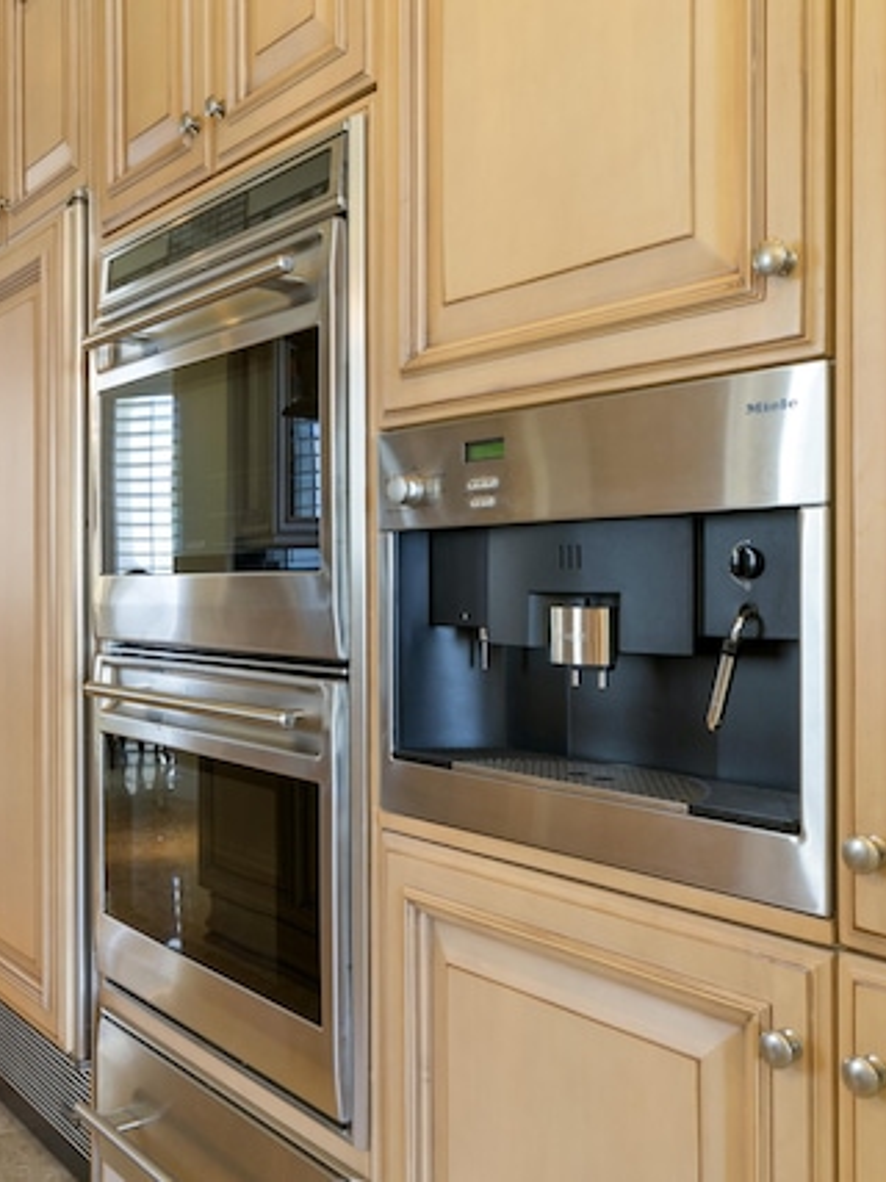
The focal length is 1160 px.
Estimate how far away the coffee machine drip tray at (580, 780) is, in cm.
106.0
